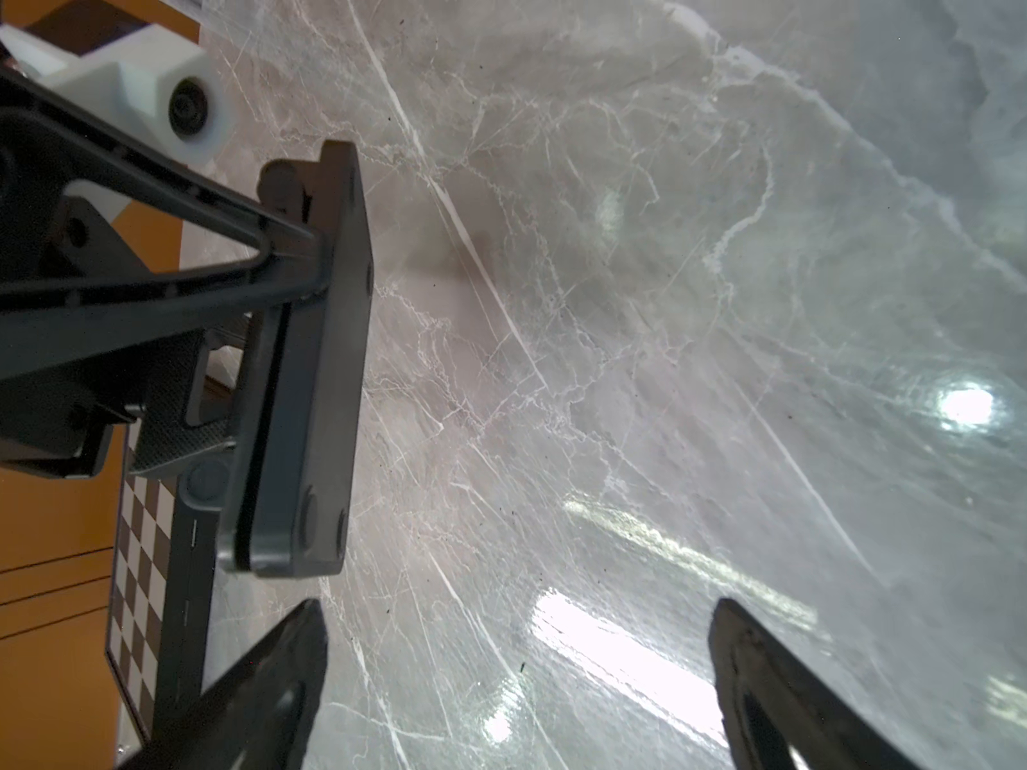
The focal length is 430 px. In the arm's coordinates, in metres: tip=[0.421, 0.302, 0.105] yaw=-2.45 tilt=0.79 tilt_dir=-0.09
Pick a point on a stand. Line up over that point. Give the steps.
Stand: at (302, 399)
Where the gripper would land: (656, 527)
Error right in the image: about -0.041 m
Error up in the image: about 0.046 m
Image right, in the arm's axes = (cos(yaw), sin(yaw)) = (cos(-2.45), sin(-2.45)) = (-0.770, -0.638)
Image up, in the arm's axes = (-sin(yaw), cos(yaw)) = (0.638, -0.770)
Move = error right * image right + error up * image up = -0.041 * (-0.770, -0.638) + 0.046 * (0.638, -0.770) = (0.061, -0.009) m
Goal = tip + move = (0.421, 0.302) + (0.061, -0.009) = (0.482, 0.293) m
Distance to move = sqrt(0.061^2 + (-0.009)^2) = 0.062 m
Lined up already (within 0.02 m)? 0.062 >= 0.02, so no
